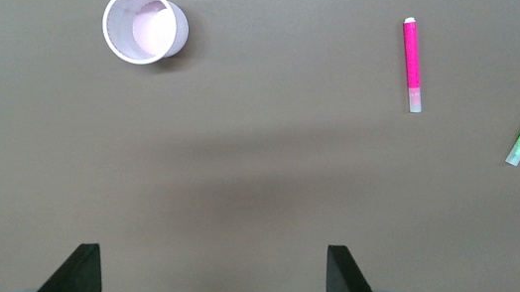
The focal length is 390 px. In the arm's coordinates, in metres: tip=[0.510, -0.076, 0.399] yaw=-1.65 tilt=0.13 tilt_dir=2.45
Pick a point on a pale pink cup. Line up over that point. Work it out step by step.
Pale pink cup: pixel (144, 26)
Going straight down, the gripper lands at: (252, 98)
Gap right in the image ≈ -0.153 m
Gap up in the image ≈ 0.106 m
Image right, in the arm's axes = (cos(yaw), sin(yaw)) = (cos(-1.65), sin(-1.65)) = (-0.079, -0.997)
Image up, in the arm's axes = (-sin(yaw), cos(yaw)) = (0.997, -0.079)
Move = gap right × image right + gap up × image up = -0.153 × (-0.079, -0.997) + 0.106 × (0.997, -0.079) = (0.118, 0.144) m
New position = tip + move = (0.510, -0.076) + (0.118, 0.144) = (0.628, 0.068) m
Distance to move = √(0.118² + 0.144²) = 0.186 m
Lined up already (within 0.02 m)? 0.186 ≥ 0.02, so no
